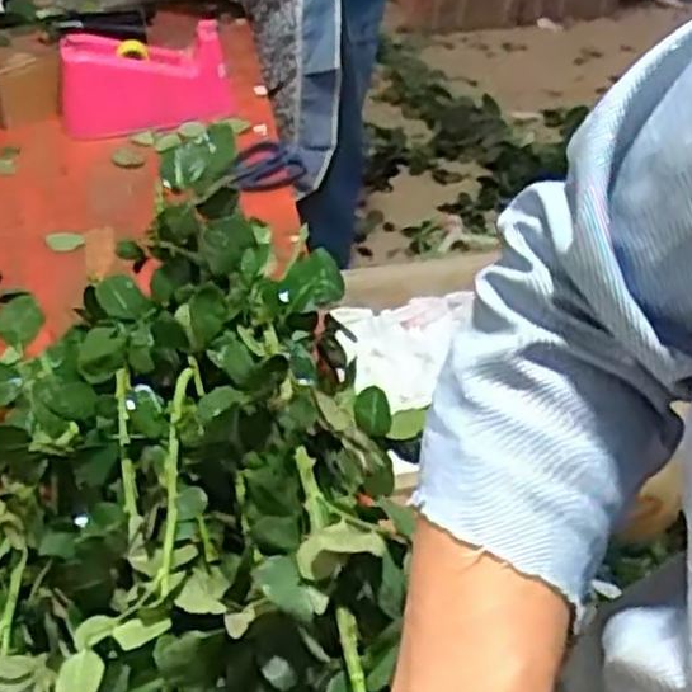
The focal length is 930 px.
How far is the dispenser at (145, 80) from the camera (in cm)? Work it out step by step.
Edge pixels: (59, 90), (227, 71)
Actual size: about 20.4 cm
Size in the image = sqrt((227 - 59)^2 + (90 - 71)^2) = 169 px
Distance = focal length * actual size / size in the image = 930 * 20.4 / 169 = 112.3 cm
